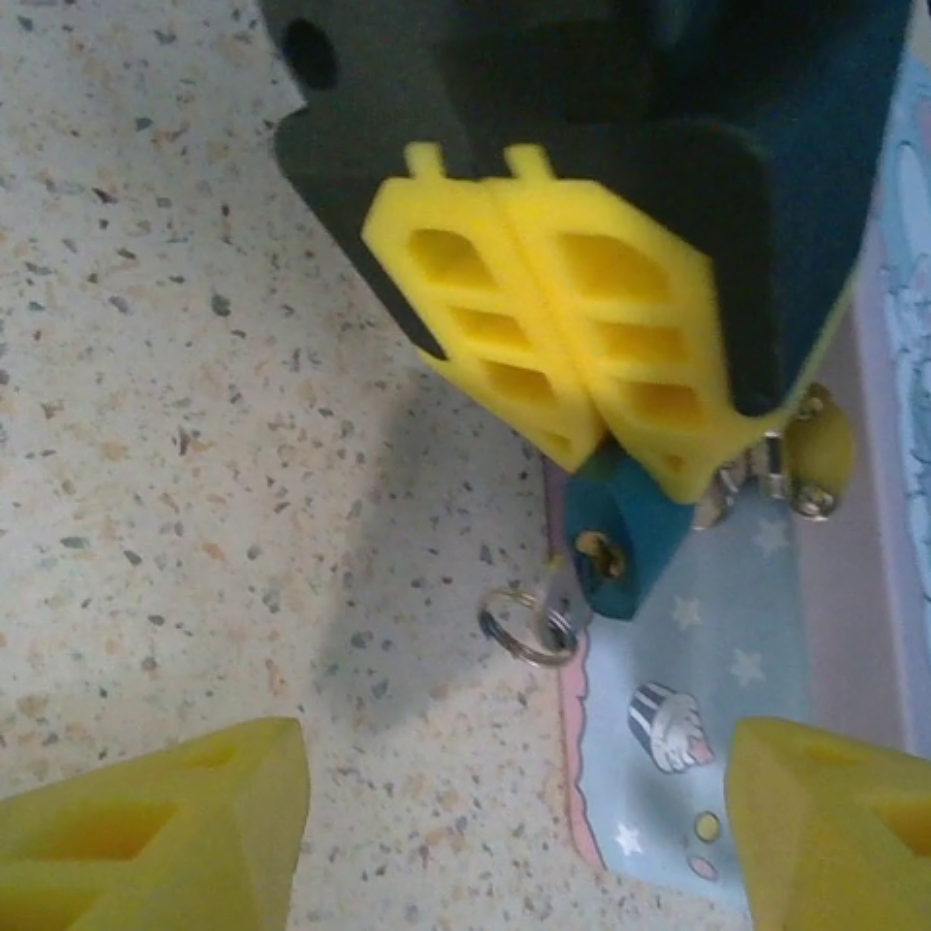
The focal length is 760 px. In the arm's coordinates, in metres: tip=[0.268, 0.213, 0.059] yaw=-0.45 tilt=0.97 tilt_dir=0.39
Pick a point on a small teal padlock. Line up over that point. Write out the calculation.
Small teal padlock: pixel (635, 534)
Going straight down, the gripper lands at: (310, 722)
Error right in the image ≈ 0.016 m
Error up in the image ≈ 0.028 m
Image right, in the arm's axes = (cos(yaw), sin(yaw)) = (cos(-0.45), sin(-0.45)) = (0.900, -0.435)
Image up, in the arm's axes = (-sin(yaw), cos(yaw)) = (0.435, 0.900)
Move = error right * image right + error up * image up = 0.016 * (0.900, -0.435) + 0.028 * (0.435, 0.900) = (0.027, 0.018) m
New position = tip + move = (0.268, 0.213) + (0.027, 0.018) = (0.295, 0.231) m
Length of the move = sqrt(0.027^2 + 0.018^2) = 0.032 m
Already lined up (within 0.02 m)? 0.032 >= 0.02, so no
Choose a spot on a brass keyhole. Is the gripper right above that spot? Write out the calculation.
Brass keyhole: pixel (604, 557)
Going straight down, the gripper lands at: (310, 722)
Error right in the image ≈ 0.018 m
Error up in the image ≈ 0.025 m
Image right, in the arm's axes = (cos(yaw), sin(yaw)) = (cos(-0.45), sin(-0.45)) = (0.900, -0.435)
Image up, in the arm's axes = (-sin(yaw), cos(yaw)) = (0.435, 0.900)
Move = error right * image right + error up * image up = 0.018 * (0.900, -0.435) + 0.025 * (0.435, 0.900) = (0.027, 0.015) m
New position = tip + move = (0.268, 0.213) + (0.027, 0.015) = (0.295, 0.228) m
Length of the move = sqrt(0.027^2 + 0.015^2) = 0.031 m
Lined up (within 0.02 m)? 0.031 >= 0.02, so no
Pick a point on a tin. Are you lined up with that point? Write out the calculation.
Tin: pixel (930, 505)
Going straight down, the gripper lands at: (310, 722)
Error right in the image ≈ 0.075 m
Error up in the image ≈ 0.036 m
Image right, in the arm's axes = (cos(yaw), sin(yaw)) = (cos(-0.45), sin(-0.45)) = (0.900, -0.435)
Image up, in the arm's axes = (-sin(yaw), cos(yaw)) = (0.435, 0.900)
Move = error right * image right + error up * image up = 0.075 * (0.900, -0.435) + 0.036 * (0.435, 0.900) = (0.083, 0.000) m
New position = tip + move = (0.268, 0.213) + (0.083, 0.000) = (0.351, 0.213) m
Length of the move = sqrt(0.083^2 + 0.000^2) = 0.083 m
Lined up (within 0.02 m)? 0.083 >= 0.02, so no
